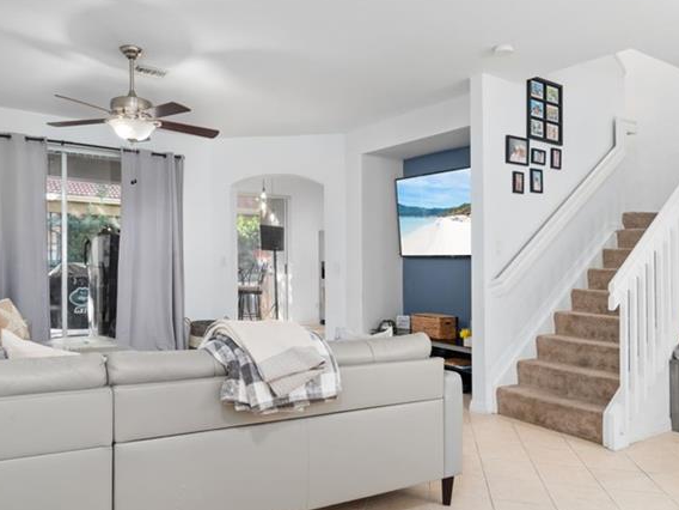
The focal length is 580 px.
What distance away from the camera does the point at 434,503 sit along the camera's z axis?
2.84m

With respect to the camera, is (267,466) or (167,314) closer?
(267,466)

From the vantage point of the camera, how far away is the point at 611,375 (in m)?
4.10

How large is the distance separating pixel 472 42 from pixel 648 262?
73.5 inches

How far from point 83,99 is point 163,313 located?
88.4 inches

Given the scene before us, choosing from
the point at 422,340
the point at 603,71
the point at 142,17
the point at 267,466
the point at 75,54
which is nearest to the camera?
the point at 267,466

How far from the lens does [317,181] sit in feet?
22.4

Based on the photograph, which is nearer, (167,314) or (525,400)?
(525,400)

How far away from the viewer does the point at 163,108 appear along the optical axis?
12.0 ft

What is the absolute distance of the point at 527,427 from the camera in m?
4.17

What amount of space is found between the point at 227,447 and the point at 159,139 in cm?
479

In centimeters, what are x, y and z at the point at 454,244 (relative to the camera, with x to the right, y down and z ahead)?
(117, -10, 599)

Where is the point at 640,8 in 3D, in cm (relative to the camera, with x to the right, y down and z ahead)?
(169, -139, 337)

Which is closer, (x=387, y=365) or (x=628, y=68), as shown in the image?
(x=387, y=365)

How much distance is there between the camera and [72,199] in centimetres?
578

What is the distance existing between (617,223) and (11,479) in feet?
17.9

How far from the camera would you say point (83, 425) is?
190 centimetres

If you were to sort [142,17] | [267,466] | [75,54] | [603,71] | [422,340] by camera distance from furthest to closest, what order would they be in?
[603,71] → [75,54] → [142,17] → [422,340] → [267,466]

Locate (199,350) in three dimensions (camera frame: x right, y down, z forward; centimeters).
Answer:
(-56, 38, 227)

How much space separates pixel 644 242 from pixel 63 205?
16.8 ft

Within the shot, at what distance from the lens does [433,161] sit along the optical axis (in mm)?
6401

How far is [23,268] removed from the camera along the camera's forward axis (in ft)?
16.9

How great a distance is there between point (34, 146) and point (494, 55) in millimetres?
4172
